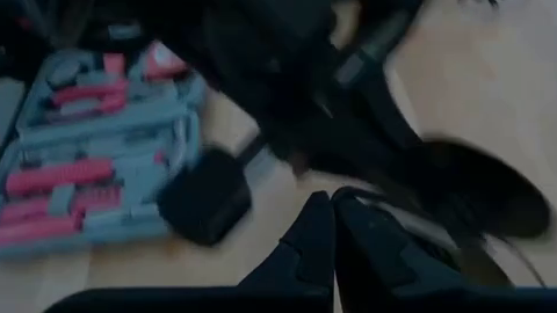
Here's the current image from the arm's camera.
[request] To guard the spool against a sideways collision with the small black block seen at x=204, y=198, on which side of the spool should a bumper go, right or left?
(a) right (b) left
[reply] (b) left
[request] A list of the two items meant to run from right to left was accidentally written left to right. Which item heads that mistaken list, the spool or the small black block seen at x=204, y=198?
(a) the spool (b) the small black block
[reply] (b) the small black block
